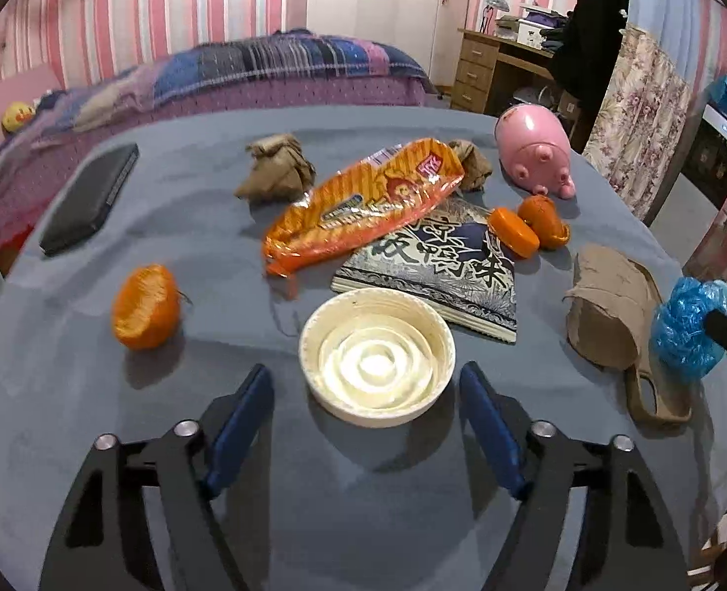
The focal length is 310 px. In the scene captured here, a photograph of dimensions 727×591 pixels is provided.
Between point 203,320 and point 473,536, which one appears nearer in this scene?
point 473,536

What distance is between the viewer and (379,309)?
0.440ft

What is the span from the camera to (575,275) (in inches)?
6.04

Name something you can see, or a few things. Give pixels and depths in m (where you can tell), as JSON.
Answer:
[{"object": "grey tablecloth", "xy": [364, 520], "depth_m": 0.090}, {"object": "printed packet", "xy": [433, 267], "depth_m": 0.152}, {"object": "orange snack wrapper", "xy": [364, 203], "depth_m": 0.188}, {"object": "white round bowl", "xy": [376, 359], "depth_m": 0.125}, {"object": "black phone", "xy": [91, 198]}, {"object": "orange peel", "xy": [146, 307], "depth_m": 0.116}]

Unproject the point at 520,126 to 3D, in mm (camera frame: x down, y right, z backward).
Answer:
(-152, 142, -221)

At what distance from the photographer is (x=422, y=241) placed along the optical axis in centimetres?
16.9

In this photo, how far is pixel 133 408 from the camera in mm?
104

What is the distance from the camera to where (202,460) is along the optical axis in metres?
0.06

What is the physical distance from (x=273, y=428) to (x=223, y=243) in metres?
0.12

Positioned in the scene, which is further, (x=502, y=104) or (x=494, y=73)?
(x=502, y=104)

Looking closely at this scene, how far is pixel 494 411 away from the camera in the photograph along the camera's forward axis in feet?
0.27

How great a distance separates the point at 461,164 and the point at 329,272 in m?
0.11

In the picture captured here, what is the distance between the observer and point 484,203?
0.22m

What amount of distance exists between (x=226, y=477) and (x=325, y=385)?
0.171 feet

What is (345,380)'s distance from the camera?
0.378 ft

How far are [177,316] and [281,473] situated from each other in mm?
88

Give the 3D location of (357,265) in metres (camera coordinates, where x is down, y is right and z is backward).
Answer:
(-0.015, -0.003, -0.157)

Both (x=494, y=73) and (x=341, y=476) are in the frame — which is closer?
(x=341, y=476)
